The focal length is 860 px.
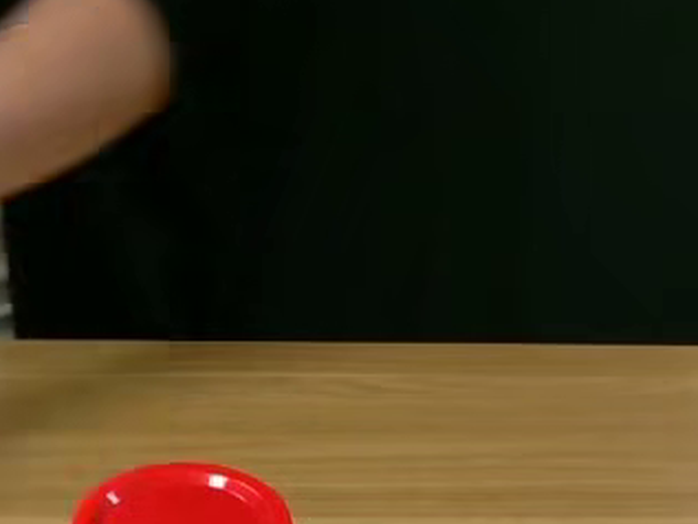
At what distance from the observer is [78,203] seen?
64.1cm

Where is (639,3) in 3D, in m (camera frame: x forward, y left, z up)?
(0.939, -0.287, 0.256)

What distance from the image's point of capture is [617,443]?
0.52 m

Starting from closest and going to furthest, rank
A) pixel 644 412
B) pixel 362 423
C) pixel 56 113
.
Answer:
1. pixel 56 113
2. pixel 362 423
3. pixel 644 412

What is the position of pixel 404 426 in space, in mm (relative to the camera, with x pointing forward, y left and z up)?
(523, -33, -100)

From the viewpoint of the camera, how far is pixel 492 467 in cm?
48.5

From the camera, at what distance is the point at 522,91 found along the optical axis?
920 millimetres

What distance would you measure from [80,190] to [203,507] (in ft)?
1.49

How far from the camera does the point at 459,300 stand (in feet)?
3.18

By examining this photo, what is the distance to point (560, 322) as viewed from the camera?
1.02 metres

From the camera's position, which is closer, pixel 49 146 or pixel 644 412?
pixel 49 146

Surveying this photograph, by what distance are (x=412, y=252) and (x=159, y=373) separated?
419 mm

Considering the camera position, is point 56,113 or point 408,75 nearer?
point 56,113

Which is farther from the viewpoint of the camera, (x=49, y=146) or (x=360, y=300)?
(x=360, y=300)

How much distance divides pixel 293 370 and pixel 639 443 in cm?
22.0

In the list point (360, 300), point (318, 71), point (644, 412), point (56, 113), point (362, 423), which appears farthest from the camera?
point (360, 300)

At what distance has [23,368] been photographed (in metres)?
0.56

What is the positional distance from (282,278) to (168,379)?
1.091 feet

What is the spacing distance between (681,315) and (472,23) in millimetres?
452

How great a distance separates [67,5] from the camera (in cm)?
47.2

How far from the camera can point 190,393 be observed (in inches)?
21.39

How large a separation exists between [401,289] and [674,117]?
34.6cm

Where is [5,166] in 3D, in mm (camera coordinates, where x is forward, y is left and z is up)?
(426, 175, 50)
